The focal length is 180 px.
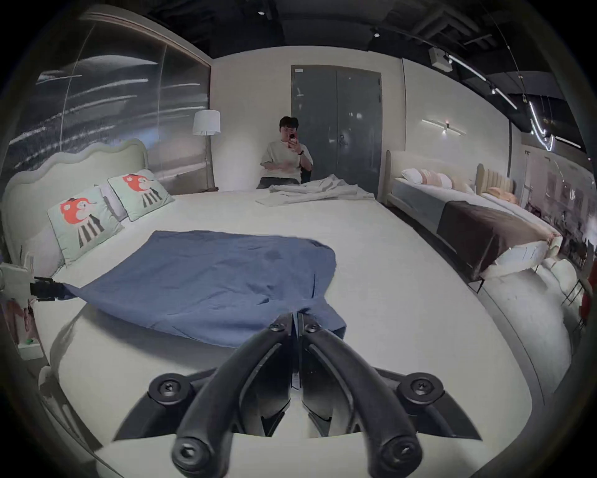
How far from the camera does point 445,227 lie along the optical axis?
1230 millimetres

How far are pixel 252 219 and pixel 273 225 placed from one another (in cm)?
11.7

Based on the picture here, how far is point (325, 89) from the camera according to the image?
2.021 metres

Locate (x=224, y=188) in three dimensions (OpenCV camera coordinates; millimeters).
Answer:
(-1247, -861, 2712)

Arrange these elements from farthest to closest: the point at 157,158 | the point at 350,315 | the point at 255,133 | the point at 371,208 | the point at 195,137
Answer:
the point at 255,133 → the point at 195,137 → the point at 157,158 → the point at 371,208 → the point at 350,315

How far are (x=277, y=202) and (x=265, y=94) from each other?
2.400 m

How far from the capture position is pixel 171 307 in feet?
0.723

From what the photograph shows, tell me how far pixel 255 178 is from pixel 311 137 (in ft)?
3.574

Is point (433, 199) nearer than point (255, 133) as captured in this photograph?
Yes

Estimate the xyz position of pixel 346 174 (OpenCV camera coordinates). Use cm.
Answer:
(76.1, -104.2, 264.2)

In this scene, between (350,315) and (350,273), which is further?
(350,273)

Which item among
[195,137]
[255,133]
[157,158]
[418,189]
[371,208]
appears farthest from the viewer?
[255,133]

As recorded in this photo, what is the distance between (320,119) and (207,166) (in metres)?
1.899

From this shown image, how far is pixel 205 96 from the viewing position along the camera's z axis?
6.514 ft

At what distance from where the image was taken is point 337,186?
3.638 feet

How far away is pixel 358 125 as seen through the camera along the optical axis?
2262mm

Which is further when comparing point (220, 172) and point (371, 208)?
point (220, 172)

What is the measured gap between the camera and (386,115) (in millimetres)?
2128

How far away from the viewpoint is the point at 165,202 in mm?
1016

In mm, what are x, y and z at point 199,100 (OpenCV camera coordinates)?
(-1523, -2134, 1875)

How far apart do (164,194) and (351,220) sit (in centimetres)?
126.4

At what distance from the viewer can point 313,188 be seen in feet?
3.289

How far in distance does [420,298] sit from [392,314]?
8.5 centimetres
